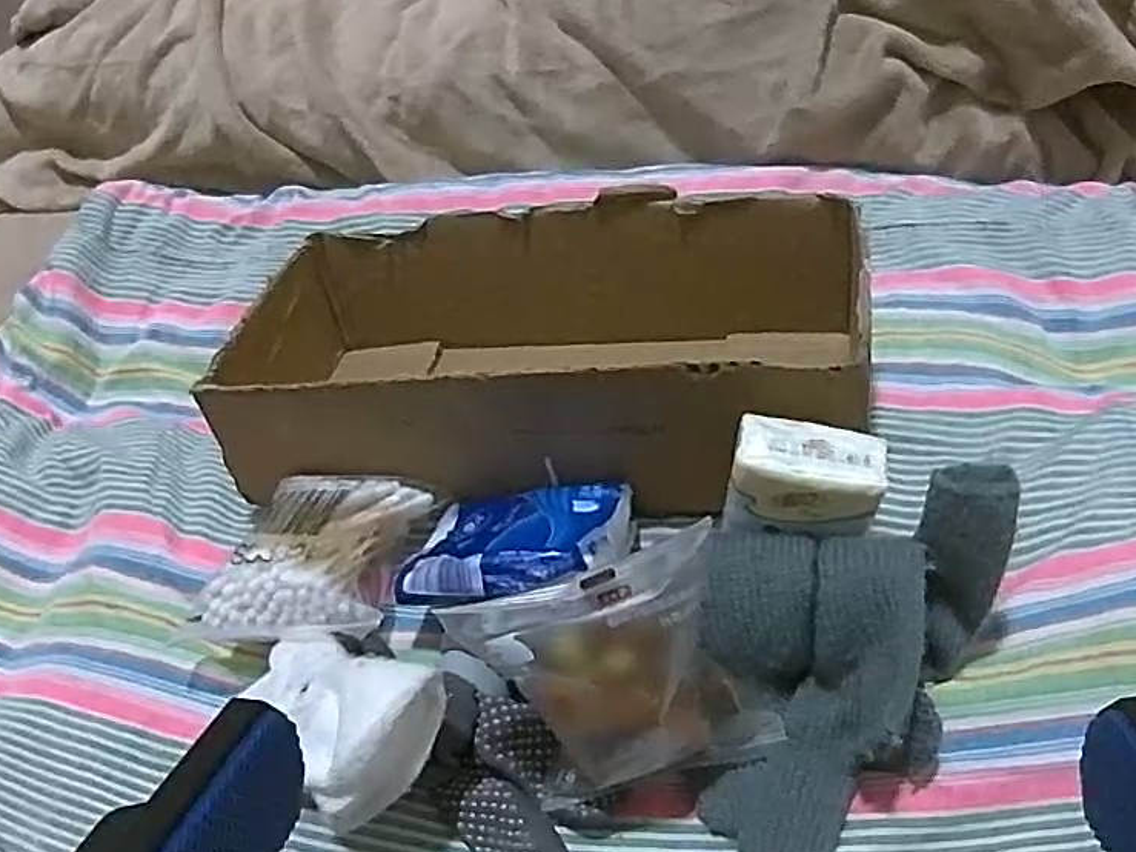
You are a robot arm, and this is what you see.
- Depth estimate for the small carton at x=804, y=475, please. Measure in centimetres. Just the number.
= 28.1
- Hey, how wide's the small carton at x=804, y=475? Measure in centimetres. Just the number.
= 3.3
